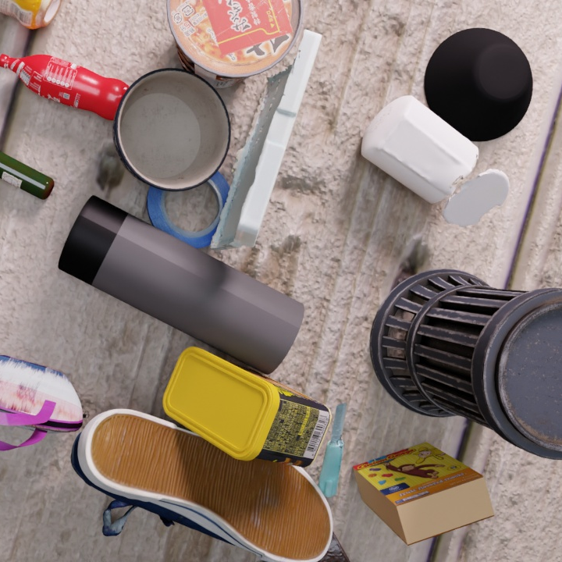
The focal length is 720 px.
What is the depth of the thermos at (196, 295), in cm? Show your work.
Opposite edges: (69, 229), (293, 344)
Actual span parallel to the image plane ≈ 25.4 cm
Span in the image = sqrt((293 - 69)^2 + (344 - 229)^2) = 252 px
Depth = focal length * actual span / span in the image = 720 * 25.4 / 252 = 72.6 cm
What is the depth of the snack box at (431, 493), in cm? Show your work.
Opposite edges: (371, 510), (479, 473)
Actual span parallel to the image plane ≈ 11.6 cm
Span in the image = sqrt((479 - 371)^2 + (510 - 473)^2) = 114 px
Depth = focal length * actual span / span in the image = 720 * 11.6 / 114 = 73.3 cm
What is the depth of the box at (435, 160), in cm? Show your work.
Opposite edges: (376, 114), (495, 207)
Actual span parallel to the image plane ≈ 15.6 cm
Span in the image = sqrt((495 - 376)^2 + (207 - 114)^2) = 151 px
Depth = focal length * actual span / span in the image = 720 * 15.6 / 151 = 74.4 cm
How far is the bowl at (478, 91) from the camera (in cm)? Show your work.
Opposite edges: (478, 27), (478, 141)
Actual span parallel to the image plane ≈ 12.1 cm
Span in the image = 141 - 27 = 114 px
Depth = focal length * actual span / span in the image = 720 * 12.1 / 114 = 76.4 cm
